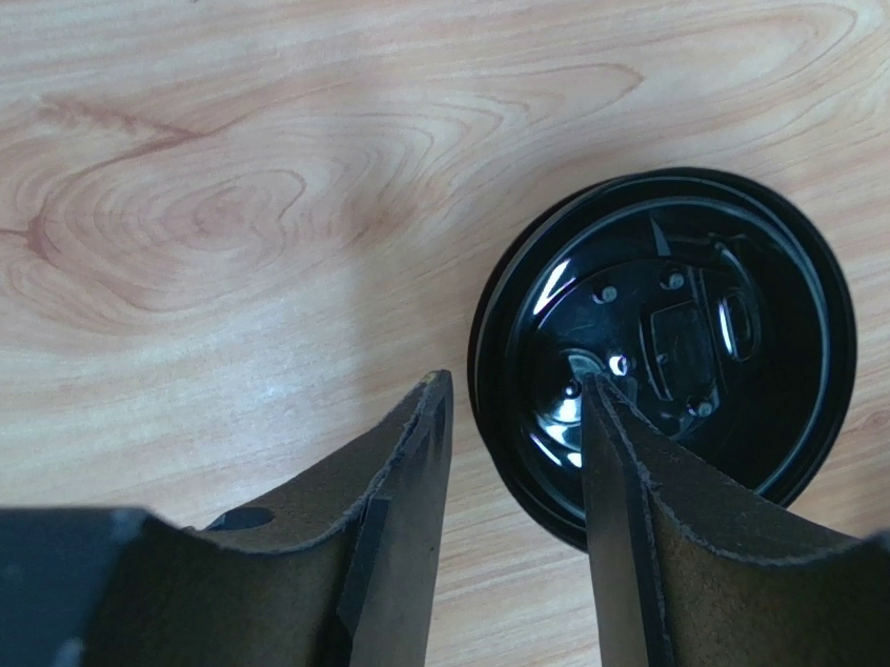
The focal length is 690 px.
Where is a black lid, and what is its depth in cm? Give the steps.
Position in the image: (666, 286)
Edges: (470, 390), (851, 309)
Span in the image = √((851 − 470)² + (390 − 309)²) = 390 px
True span ≈ 9.1 cm
Depth = focal length × true span / span in the image = 690 × 9.1 / 390 = 16.1 cm
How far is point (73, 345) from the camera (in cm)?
16.1
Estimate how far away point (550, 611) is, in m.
0.193
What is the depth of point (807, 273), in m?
0.159
